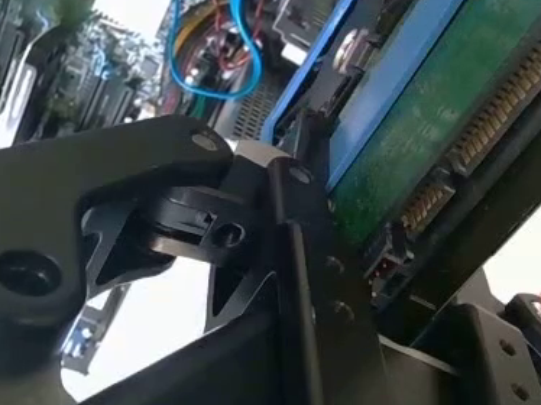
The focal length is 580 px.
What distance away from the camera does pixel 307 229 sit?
0.097 metres

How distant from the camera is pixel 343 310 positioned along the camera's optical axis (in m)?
0.083

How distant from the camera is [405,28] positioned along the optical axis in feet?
0.431

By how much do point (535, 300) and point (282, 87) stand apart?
28.1 cm

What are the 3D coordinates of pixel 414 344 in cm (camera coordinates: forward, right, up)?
(11.4, 2.9, -2.9)

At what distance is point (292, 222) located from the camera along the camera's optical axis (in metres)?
0.097

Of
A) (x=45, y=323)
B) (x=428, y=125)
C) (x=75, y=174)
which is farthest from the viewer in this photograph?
(x=428, y=125)

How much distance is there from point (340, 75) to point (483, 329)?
9.1 cm

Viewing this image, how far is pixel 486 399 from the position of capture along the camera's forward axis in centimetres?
8.2

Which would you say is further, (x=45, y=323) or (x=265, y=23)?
(x=265, y=23)

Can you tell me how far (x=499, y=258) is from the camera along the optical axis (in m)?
0.522

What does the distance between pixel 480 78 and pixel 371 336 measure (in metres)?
0.049

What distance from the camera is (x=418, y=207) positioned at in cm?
10.6

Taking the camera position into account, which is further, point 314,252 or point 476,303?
point 476,303

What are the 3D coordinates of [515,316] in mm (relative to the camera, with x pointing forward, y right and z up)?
(115, 51, -24)

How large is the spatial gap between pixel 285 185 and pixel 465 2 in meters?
0.053

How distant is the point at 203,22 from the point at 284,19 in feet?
0.318

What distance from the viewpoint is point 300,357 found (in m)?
0.074

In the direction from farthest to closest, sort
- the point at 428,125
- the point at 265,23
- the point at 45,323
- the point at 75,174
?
the point at 265,23 > the point at 428,125 > the point at 75,174 > the point at 45,323

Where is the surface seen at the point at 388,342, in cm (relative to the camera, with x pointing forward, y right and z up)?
(9.5, 2.0, -2.3)

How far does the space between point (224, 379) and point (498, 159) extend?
0.186 ft

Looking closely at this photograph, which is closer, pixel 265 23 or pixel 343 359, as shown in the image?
pixel 343 359

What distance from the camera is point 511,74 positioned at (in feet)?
0.297
